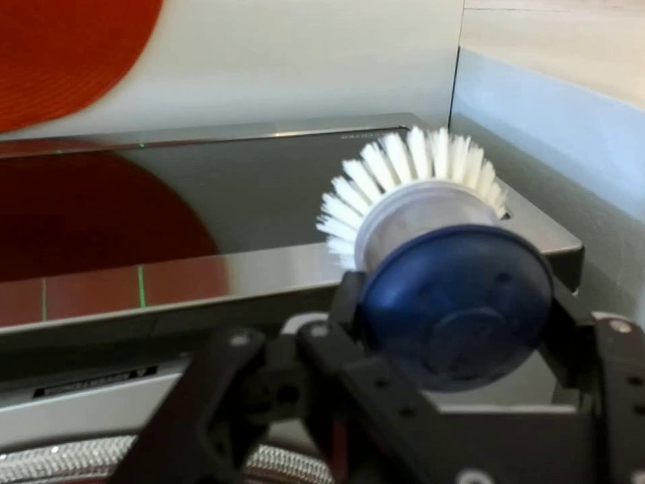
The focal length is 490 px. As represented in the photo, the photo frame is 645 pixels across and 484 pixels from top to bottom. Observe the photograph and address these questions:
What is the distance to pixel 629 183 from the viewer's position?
30.2 centimetres

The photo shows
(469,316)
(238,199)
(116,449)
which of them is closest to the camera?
(469,316)

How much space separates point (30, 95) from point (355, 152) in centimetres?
28.1

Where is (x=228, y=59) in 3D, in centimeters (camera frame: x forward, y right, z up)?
(45.4, -8.5, 16.5)

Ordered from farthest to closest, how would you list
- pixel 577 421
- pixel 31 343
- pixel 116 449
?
pixel 116 449
pixel 31 343
pixel 577 421

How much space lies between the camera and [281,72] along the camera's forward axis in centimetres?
46.7

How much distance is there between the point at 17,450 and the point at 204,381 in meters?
0.190

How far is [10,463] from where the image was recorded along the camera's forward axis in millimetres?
235

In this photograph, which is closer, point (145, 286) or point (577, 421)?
point (577, 421)

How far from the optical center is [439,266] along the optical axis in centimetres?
12.4

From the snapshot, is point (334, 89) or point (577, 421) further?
point (334, 89)

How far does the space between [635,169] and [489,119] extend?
18.0 cm

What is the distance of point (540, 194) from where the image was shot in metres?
0.394

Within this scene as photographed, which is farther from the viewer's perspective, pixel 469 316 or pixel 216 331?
pixel 216 331

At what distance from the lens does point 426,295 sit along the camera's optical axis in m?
0.126

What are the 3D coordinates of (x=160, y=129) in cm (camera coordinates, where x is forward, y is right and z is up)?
(47.4, -15.0, 10.5)

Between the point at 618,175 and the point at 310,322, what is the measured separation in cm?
27.6

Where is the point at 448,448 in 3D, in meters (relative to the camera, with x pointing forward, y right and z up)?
(0.074, 0.019, -0.032)

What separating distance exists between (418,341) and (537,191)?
1.034 ft

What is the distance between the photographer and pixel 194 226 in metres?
0.293

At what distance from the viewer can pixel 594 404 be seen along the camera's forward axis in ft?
0.322

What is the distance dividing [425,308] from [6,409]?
20.0 cm

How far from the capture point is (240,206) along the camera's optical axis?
316 millimetres
